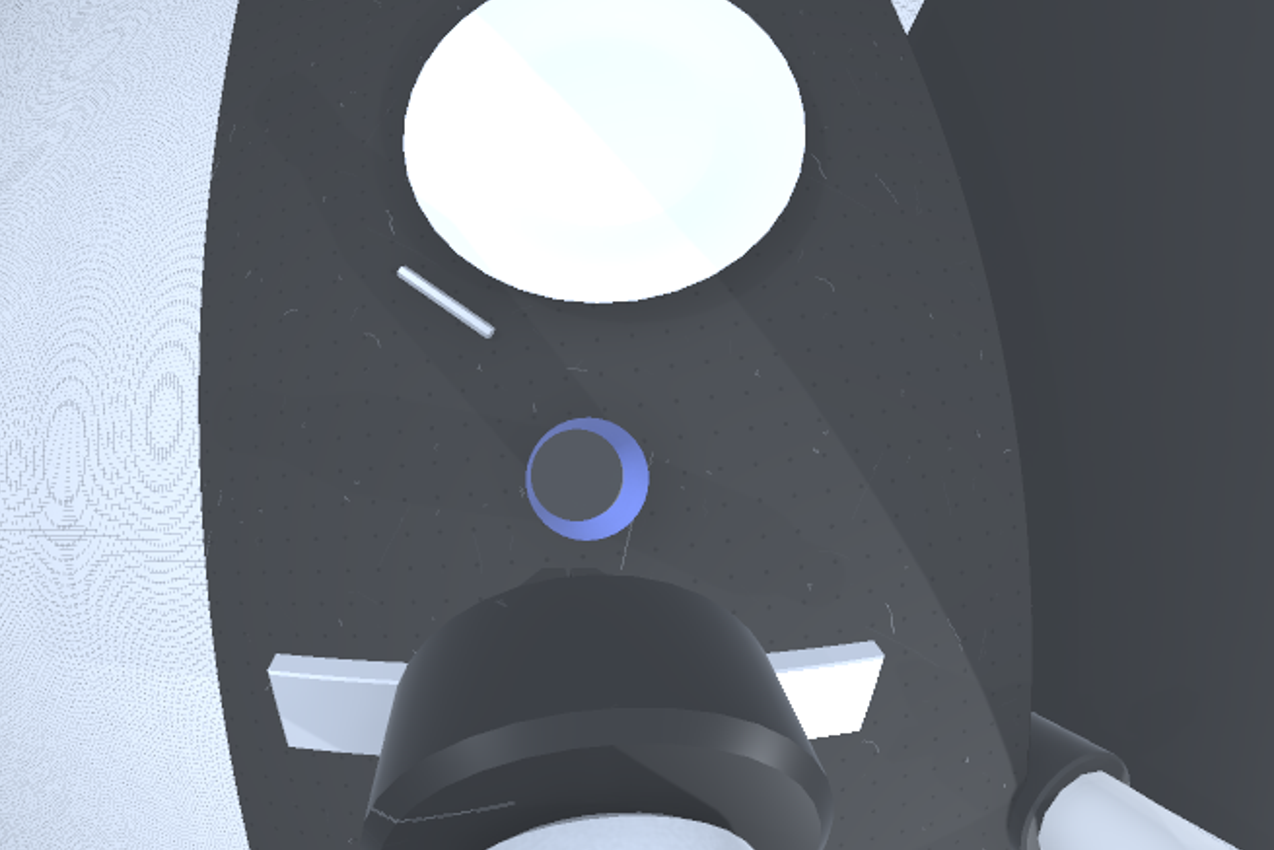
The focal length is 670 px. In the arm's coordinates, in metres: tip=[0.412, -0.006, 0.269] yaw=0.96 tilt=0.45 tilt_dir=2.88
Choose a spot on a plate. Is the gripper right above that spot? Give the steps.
Plate: pixel (603, 135)
Going straight down, the gripper lands at: (607, 532)
Gap right in the image ≈ 0.005 m
Gap up in the image ≈ 0.232 m
Image right, in the arm's axes = (cos(yaw), sin(yaw)) = (cos(0.96), sin(0.96)) = (0.574, 0.819)
Image up, in the arm's axes = (-sin(yaw), cos(yaw)) = (-0.819, 0.574)
Move = gap right × image right + gap up × image up = 0.005 × (0.574, 0.819) + 0.232 × (-0.819, 0.574) = (-0.187, 0.137) m
New position = tip + move = (0.412, -0.006) + (-0.187, 0.137) = (0.225, 0.131) m
Distance to move = √((-0.187)² + 0.137²) = 0.232 m
Lined up (within 0.02 m)? 0.232 ≥ 0.02, so no
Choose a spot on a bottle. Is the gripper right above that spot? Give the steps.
Bottle: pixel (586, 479)
Going straight down, the gripper lands at: (607, 532)
Gap right in the image ≈ 0.000 m
Gap up in the image ≈ 0.024 m
Image right, in the arm's axes = (cos(yaw), sin(yaw)) = (cos(0.96), sin(0.96)) = (0.574, 0.819)
Image up, in the arm's axes = (-sin(yaw), cos(yaw)) = (-0.819, 0.574)
Move = gap right × image right + gap up × image up = 0.000 × (0.574, 0.819) + 0.024 × (-0.819, 0.574) = (-0.020, 0.014) m
New position = tip + move = (0.412, -0.006) + (-0.020, 0.014) = (0.392, 0.008) m
Distance to move = √((-0.020)² + 0.014²) = 0.024 m
Lined up (within 0.02 m)? 0.024 ≥ 0.02, so no
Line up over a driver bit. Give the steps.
Driver bit: pixel (446, 302)
Going straight down, the gripper lands at: (607, 532)
Gap right in the image ≈ -0.088 m
Gap up in the image ≈ 0.130 m
Image right, in the arm's axes = (cos(yaw), sin(yaw)) = (cos(0.96), sin(0.96)) = (0.574, 0.819)
Image up, in the arm's axes = (-sin(yaw), cos(yaw)) = (-0.819, 0.574)
Move = gap right × image right + gap up × image up = -0.088 × (0.574, 0.819) + 0.130 × (-0.819, 0.574) = (-0.157, 0.003) m
New position = tip + move = (0.412, -0.006) + (-0.157, 0.003) = (0.255, -0.003) m
Distance to move = √((-0.157)² + 0.003²) = 0.157 m
Lined up before moving (within 0.02 m)? 0.157 ≥ 0.02, so no
